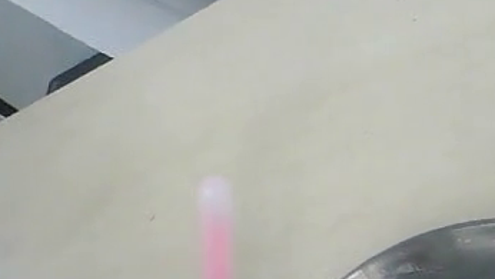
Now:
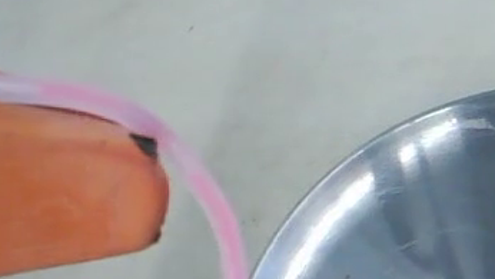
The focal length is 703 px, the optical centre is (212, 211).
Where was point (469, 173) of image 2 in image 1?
out of view
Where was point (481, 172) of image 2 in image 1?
out of view
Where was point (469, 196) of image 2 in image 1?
out of view
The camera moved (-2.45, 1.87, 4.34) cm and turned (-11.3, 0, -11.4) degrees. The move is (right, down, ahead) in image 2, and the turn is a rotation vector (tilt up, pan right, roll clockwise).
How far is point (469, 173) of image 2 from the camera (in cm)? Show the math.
Same point in image 1: out of view, so can't triangulate
Estimated depth ≈ 35.9 cm
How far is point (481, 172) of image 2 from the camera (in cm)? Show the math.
Same point in image 1: out of view, so can't triangulate
Estimated depth ≈ 35.5 cm
